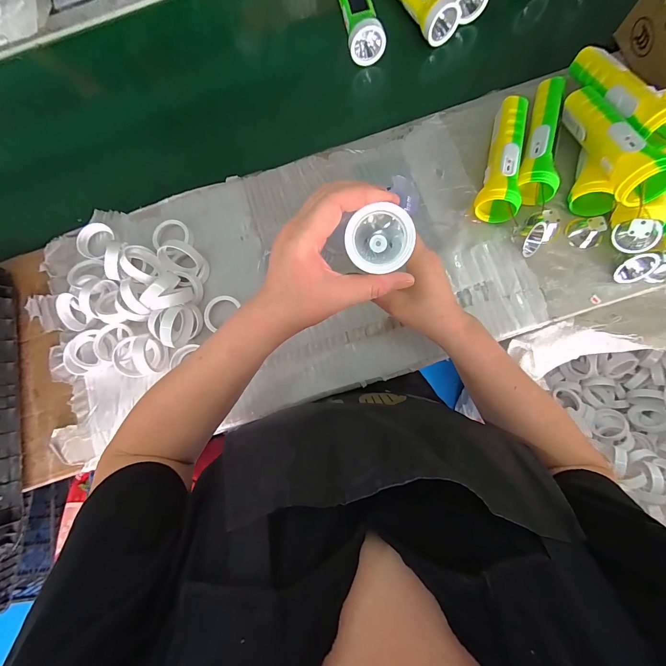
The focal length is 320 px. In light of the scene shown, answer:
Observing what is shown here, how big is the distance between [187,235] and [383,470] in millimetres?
407

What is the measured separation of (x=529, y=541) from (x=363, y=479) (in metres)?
0.10

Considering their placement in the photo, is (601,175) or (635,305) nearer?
(601,175)

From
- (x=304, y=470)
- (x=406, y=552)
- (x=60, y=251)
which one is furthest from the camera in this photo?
(x=60, y=251)

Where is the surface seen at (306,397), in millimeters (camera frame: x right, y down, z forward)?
(-33, 82, 412)

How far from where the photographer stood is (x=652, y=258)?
359 millimetres

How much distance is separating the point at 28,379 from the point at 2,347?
0.198ft

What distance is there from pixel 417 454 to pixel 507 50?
0.63 m

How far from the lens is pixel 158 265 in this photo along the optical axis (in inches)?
17.37

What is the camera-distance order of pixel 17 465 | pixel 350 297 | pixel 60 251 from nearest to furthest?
pixel 350 297 < pixel 17 465 < pixel 60 251

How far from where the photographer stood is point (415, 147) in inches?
17.61

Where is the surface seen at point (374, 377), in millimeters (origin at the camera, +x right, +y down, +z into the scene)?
(52, 56, 411)

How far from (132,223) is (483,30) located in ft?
1.92

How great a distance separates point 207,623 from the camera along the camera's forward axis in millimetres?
141

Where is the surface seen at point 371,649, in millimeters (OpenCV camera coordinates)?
(18, 145, 149)

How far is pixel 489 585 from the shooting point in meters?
0.15

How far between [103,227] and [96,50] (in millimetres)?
482

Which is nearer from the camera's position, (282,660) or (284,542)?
(282,660)

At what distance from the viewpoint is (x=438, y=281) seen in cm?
31.4

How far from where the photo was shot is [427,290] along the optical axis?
12.38 inches

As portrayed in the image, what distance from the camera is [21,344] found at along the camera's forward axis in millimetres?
454

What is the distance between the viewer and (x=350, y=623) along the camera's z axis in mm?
158
